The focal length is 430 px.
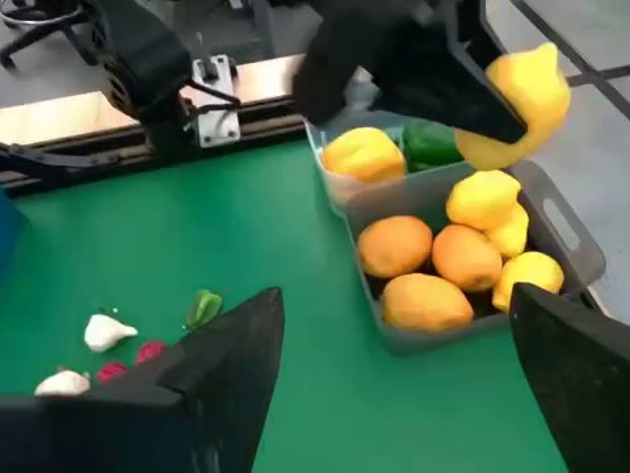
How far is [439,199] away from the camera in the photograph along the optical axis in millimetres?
428

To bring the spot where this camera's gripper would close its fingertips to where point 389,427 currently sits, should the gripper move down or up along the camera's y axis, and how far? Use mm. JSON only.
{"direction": "down", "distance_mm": 146}

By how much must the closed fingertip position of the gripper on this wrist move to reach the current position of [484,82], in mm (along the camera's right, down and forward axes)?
(64, -94, 92)

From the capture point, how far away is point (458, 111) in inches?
8.38

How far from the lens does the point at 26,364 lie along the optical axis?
1.383 feet

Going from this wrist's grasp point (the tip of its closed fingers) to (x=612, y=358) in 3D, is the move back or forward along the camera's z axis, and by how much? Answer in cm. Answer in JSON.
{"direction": "back", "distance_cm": 4.3}

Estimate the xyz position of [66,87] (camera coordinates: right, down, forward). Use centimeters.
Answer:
(-112.8, -68.0, 200.5)

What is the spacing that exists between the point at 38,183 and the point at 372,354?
0.447 meters

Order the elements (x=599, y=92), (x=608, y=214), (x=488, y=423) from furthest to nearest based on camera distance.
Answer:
(x=599, y=92), (x=608, y=214), (x=488, y=423)

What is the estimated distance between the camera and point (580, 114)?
5.437 ft

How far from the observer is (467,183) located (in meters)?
0.396

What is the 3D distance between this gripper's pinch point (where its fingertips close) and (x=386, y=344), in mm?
291

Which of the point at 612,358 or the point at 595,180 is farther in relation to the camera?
the point at 595,180

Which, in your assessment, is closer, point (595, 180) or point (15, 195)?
point (15, 195)

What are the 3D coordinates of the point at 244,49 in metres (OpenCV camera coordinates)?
(-0.286, -0.773, 1.767)

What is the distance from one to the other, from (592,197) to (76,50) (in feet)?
7.945

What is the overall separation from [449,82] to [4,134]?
0.637 meters

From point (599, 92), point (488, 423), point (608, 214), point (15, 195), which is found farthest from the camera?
point (599, 92)

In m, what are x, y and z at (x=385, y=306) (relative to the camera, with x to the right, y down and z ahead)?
(0.063, 0.062, 0.374)

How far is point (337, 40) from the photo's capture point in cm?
17.5

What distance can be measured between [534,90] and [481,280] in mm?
200

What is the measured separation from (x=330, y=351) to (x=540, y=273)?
20.3 centimetres

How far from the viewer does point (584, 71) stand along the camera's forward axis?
5.982 feet

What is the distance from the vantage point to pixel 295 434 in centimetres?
36.4

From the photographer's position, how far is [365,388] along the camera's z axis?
0.379 m

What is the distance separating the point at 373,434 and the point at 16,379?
33.4 centimetres

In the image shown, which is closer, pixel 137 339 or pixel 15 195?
pixel 137 339
